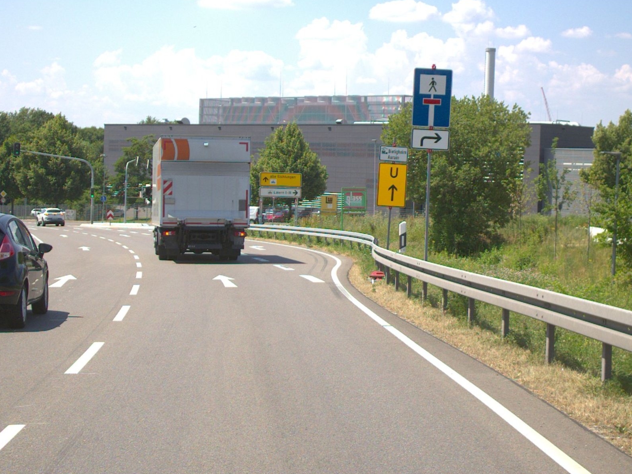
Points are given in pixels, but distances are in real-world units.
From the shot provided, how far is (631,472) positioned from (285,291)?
1677 cm

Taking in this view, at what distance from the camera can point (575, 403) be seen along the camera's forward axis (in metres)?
10.8

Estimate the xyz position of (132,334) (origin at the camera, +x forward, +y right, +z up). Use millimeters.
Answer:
(16614, -2225, -1174)

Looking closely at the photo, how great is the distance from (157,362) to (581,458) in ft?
20.0

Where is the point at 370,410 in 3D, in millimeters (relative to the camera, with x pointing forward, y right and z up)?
(10501, 417, -1317)

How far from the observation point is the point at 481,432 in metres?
9.55

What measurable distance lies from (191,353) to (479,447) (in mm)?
6098

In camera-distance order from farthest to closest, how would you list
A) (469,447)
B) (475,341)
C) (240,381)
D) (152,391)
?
(475,341)
(240,381)
(152,391)
(469,447)

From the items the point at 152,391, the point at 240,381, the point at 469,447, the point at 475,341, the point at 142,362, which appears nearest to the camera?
the point at 469,447

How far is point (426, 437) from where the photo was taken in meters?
9.26

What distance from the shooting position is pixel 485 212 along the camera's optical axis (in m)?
62.3

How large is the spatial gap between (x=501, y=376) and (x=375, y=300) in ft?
34.2

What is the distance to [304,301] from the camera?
74.1 feet

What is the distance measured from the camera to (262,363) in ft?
44.7

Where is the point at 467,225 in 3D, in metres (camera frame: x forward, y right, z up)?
(63.89, 7.07, 0.54)

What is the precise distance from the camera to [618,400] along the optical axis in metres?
11.1

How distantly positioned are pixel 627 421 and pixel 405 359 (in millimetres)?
4203

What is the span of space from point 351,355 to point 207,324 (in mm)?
4209

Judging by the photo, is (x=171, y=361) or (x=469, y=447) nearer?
(x=469, y=447)

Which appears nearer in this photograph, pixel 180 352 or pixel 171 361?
pixel 171 361

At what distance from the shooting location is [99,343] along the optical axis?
15.6 metres

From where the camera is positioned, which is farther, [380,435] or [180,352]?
[180,352]

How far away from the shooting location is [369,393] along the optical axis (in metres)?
11.4
